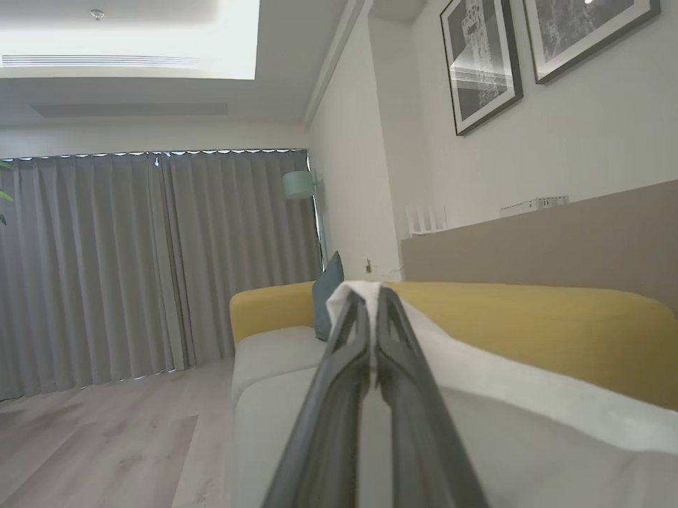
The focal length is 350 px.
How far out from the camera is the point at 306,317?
8.909ft

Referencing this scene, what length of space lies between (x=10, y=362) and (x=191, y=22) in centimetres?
314.3

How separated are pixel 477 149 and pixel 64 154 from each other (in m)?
3.563

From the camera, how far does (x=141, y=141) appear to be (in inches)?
135.83

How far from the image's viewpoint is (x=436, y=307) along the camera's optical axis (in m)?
1.043

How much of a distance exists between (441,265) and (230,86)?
2.523 metres

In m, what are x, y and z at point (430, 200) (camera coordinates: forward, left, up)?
(1.990, -0.533, 0.315)

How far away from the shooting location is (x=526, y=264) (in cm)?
103.6

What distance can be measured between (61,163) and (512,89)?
12.238 feet

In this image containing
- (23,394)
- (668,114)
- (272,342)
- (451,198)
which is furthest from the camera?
(23,394)

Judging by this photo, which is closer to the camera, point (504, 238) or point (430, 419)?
point (430, 419)

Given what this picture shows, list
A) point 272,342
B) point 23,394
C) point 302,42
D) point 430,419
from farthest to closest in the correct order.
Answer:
point 23,394 → point 302,42 → point 272,342 → point 430,419

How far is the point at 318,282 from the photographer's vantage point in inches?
84.67

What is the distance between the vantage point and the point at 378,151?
2.043m

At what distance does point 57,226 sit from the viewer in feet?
10.565

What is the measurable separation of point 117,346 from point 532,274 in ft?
11.560

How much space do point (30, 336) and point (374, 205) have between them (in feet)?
10.528

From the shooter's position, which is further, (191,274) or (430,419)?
(191,274)

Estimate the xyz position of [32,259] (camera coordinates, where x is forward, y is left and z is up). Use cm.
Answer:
(314.8, 266.3, -4.8)

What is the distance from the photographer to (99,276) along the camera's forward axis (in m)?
3.269

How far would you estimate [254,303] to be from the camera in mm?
2718

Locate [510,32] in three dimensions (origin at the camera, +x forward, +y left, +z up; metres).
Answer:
(1.303, -0.665, 0.865)

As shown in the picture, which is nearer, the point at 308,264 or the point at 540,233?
the point at 540,233
